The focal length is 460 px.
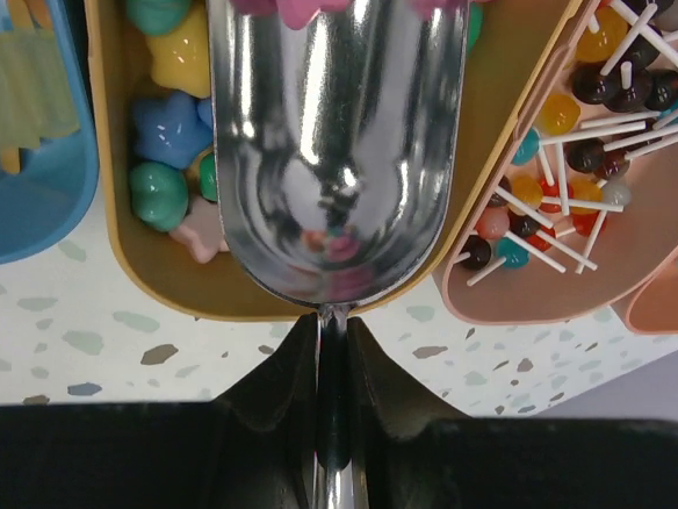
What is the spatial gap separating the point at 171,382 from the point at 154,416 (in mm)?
229

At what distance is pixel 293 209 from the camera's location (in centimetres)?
12.2

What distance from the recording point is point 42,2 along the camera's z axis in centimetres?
10.8

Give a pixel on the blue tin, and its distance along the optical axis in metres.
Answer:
(55, 205), 0.122 metres

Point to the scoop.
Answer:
(339, 158)

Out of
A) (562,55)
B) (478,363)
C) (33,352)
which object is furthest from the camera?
(478,363)

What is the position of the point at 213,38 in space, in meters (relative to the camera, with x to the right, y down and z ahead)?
(-0.030, -0.051, 0.108)

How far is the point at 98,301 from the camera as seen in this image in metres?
0.19

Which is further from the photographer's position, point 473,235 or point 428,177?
point 473,235

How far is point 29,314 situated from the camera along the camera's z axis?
0.19 meters

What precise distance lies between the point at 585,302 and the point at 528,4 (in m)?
0.13

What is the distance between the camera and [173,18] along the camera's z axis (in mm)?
109

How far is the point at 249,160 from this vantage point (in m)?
0.12

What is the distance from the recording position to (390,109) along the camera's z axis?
0.383ft

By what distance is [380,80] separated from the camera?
0.11 meters

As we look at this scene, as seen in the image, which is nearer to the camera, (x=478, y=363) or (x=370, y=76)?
(x=370, y=76)

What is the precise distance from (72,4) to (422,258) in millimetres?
96

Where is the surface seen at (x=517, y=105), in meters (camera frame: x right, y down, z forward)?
(0.047, -0.039, 0.120)

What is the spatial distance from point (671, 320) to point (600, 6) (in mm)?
180
